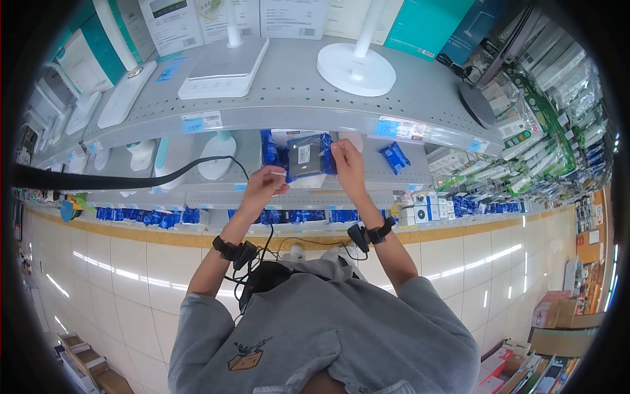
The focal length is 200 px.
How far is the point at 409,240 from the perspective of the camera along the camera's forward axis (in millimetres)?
1619

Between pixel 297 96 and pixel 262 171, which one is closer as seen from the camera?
pixel 297 96

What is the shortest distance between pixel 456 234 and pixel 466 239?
0.162 m

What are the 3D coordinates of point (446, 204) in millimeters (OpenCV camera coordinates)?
(1054, 45, 1444)

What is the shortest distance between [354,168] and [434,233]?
5.206 ft

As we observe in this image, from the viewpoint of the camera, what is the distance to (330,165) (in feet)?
1.401

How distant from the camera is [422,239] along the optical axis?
5.307ft

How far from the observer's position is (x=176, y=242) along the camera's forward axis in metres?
1.373

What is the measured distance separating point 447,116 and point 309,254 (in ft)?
4.160

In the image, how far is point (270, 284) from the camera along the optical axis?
0.472 metres

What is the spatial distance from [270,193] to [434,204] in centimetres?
146.6

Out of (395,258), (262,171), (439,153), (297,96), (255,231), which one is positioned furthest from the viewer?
(255,231)

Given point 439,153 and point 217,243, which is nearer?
point 217,243

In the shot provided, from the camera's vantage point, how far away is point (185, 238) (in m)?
1.366

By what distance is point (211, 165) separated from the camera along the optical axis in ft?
2.149

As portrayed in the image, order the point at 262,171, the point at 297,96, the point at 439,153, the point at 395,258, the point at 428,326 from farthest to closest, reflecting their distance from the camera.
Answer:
the point at 439,153 → the point at 262,171 → the point at 395,258 → the point at 297,96 → the point at 428,326

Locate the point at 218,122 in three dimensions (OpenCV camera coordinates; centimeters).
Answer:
(-17.8, -13.5, 30.8)

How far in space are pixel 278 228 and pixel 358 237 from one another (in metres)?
0.919

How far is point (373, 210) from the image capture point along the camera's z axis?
0.427m

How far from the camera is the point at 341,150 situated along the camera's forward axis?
1.380 feet

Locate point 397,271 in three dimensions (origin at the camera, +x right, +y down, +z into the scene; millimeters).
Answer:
(173, 160, 410)

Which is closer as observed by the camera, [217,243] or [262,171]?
[217,243]

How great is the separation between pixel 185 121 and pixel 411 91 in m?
0.461
